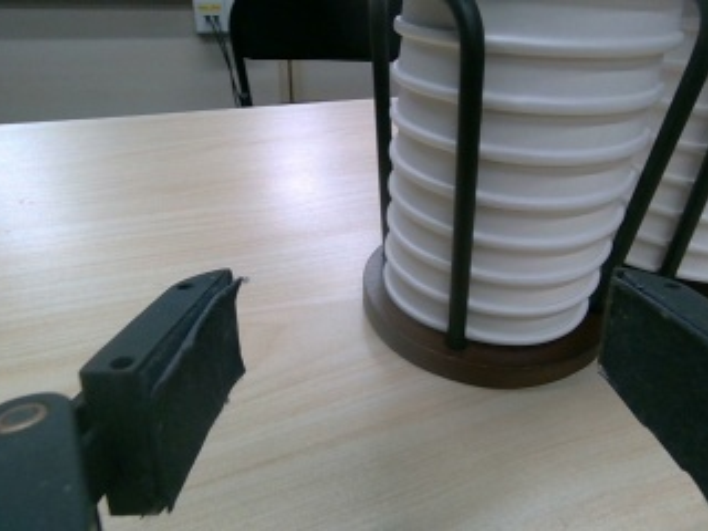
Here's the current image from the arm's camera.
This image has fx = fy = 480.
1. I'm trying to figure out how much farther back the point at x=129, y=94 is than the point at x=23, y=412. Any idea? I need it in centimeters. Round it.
Approximately 132 centimeters.
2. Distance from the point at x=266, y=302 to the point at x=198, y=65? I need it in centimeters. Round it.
Approximately 138 centimeters.
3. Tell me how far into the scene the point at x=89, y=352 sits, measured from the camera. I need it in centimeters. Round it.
Approximately 19 centimeters.
